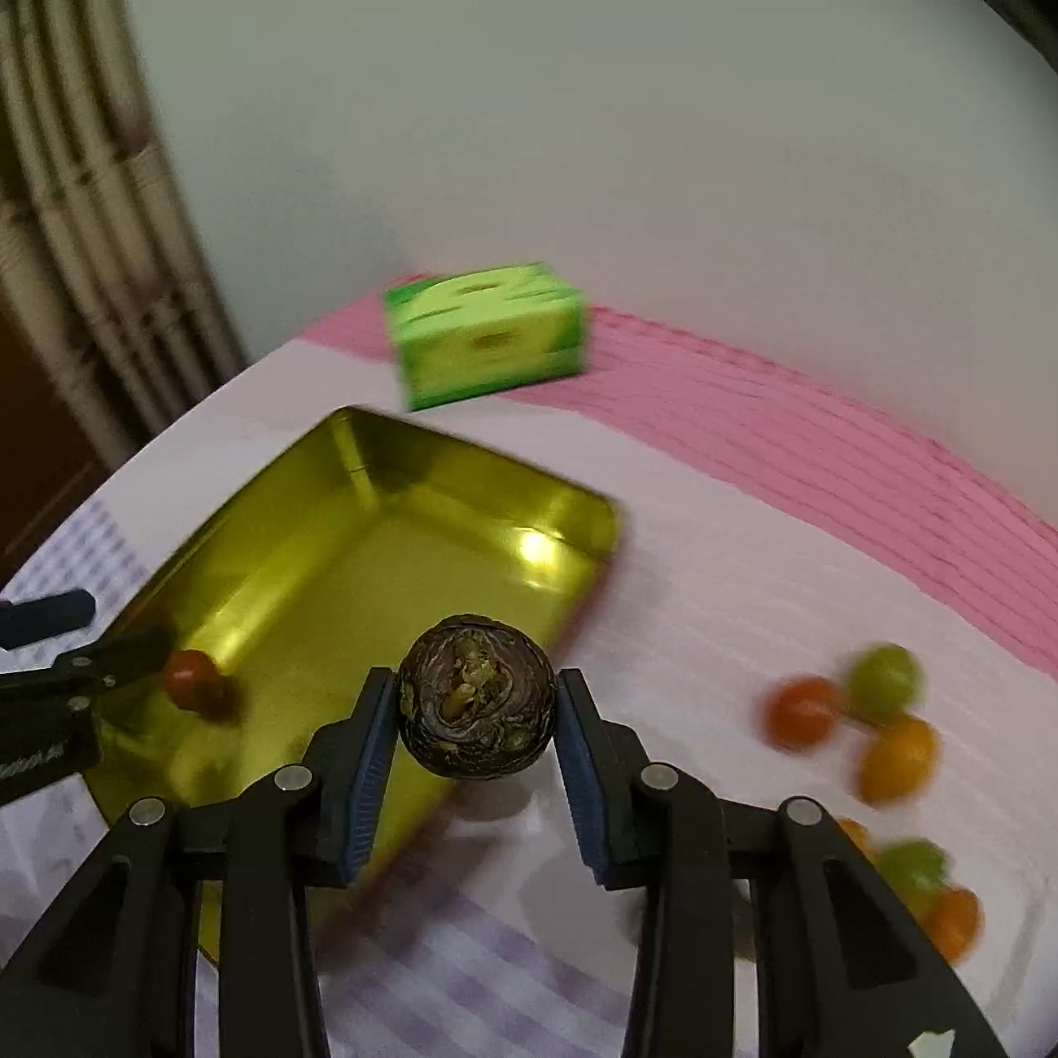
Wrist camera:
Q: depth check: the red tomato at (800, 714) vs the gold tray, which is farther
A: I'd go with the gold tray.
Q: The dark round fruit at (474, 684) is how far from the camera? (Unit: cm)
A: Close to 10.0 cm.
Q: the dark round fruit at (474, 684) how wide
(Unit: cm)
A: It measures about 3.5 cm.
